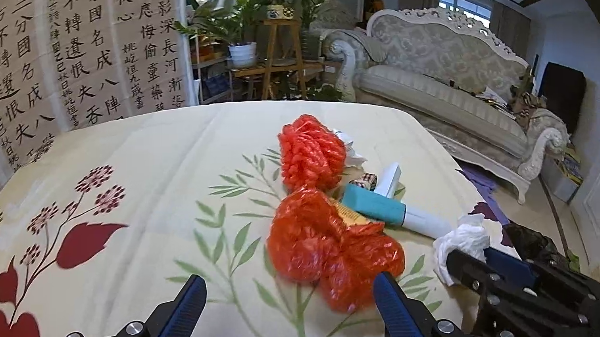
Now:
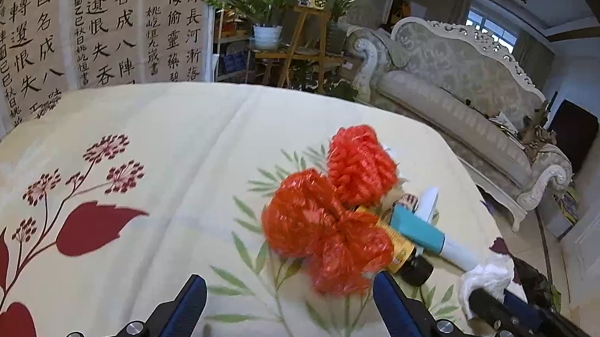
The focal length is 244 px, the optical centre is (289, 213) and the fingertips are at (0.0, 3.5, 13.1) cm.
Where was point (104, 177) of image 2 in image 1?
[93, 202]
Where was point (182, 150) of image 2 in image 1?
[156, 170]
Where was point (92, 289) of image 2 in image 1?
[83, 293]
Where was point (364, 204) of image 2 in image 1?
[316, 187]
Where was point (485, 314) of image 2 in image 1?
[461, 275]
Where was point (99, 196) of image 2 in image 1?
[89, 218]
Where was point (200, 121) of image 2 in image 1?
[172, 143]
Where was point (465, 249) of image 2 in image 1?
[434, 217]
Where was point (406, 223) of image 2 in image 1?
[362, 201]
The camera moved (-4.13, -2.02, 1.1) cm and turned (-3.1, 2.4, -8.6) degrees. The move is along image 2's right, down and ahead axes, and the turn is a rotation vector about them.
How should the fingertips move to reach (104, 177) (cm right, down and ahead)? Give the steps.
Match in image 1: (93, 202)
Lens distortion: too large to triangulate
Estimated depth ≈ 17.3 cm
Right of the camera ≈ -16.8 cm
Down from the camera ≈ -3.3 cm
Offset = (right, down, depth) − fingertips = (-16.8, -3.3, 17.3) − (0.0, 3.5, 13.1) = (-16.8, -6.8, 4.2) cm
Between the fingers? no
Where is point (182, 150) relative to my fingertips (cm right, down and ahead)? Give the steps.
Match in image 1: (156, 170)
Lens distortion: too large to triangulate
Estimated depth ≈ 21.0 cm
Right of the camera ≈ -10.2 cm
Down from the camera ≈ -6.0 cm
Offset = (right, down, depth) − fingertips = (-10.2, -6.0, 21.0) − (0.0, 3.5, 13.1) = (-10.2, -9.5, 7.9) cm
Between the fingers? no
